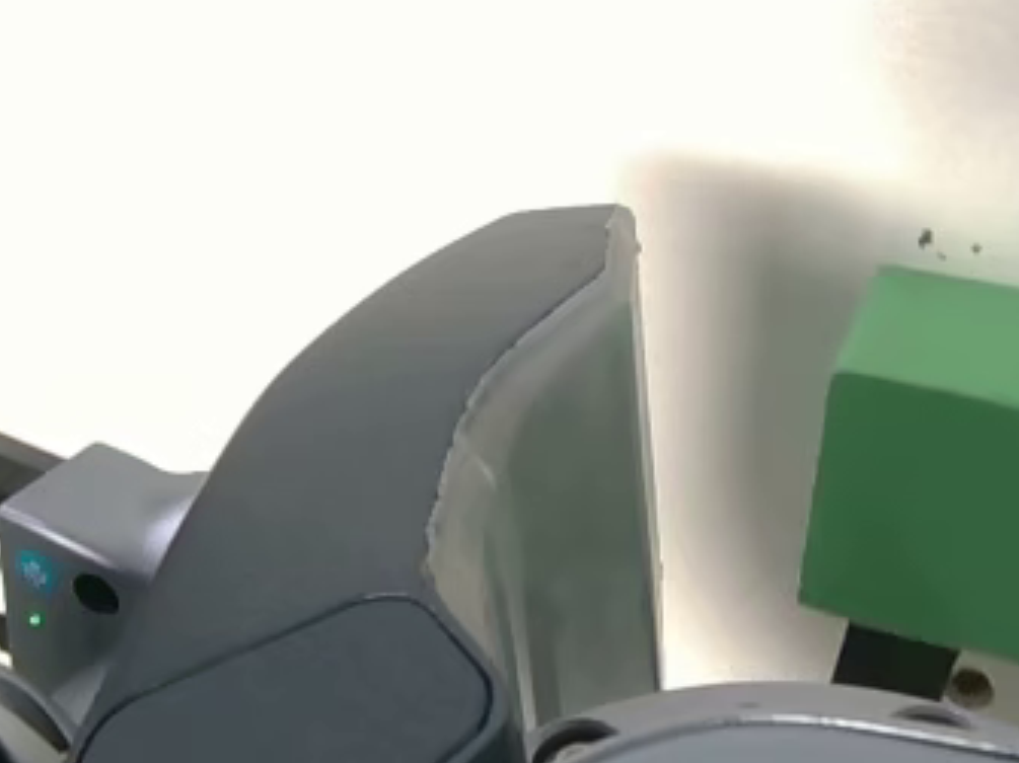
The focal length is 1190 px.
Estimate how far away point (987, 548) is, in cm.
15.5
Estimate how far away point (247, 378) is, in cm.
24.7
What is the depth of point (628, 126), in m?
0.195
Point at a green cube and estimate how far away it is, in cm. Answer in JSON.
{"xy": [977, 463], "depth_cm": 15.1}
